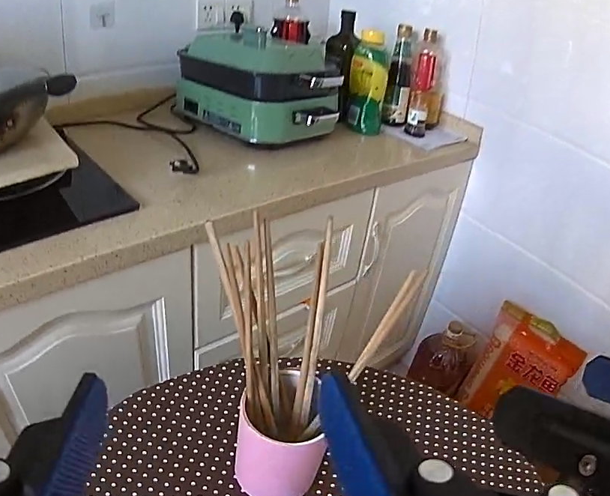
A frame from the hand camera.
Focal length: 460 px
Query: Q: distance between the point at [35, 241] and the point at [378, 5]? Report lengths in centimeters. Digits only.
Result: 110.3
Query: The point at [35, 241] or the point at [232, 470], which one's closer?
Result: point at [232, 470]
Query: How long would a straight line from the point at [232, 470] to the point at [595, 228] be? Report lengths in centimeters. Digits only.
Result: 95.1
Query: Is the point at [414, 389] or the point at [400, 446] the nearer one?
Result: point at [400, 446]
